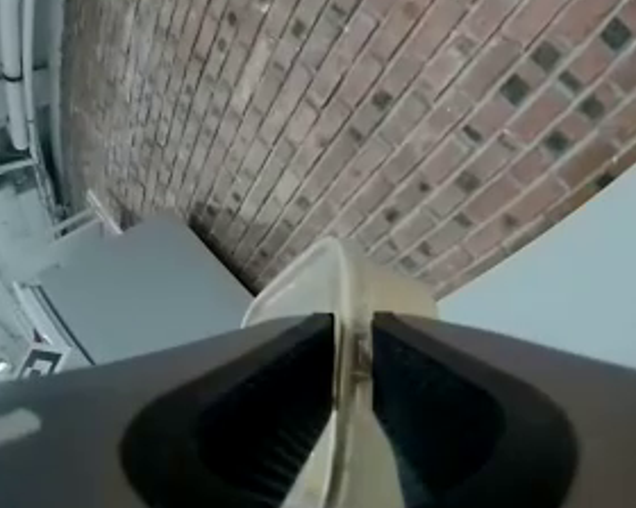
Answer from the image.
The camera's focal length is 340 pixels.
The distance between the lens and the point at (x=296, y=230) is 94.8 centimeters.
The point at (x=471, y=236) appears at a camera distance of 67.4 centimeters.
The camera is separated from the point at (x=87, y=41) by 106.9 centimeters.
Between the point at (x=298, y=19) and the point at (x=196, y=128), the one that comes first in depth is the point at (x=298, y=19).
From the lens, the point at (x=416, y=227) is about 73.4 centimeters away.
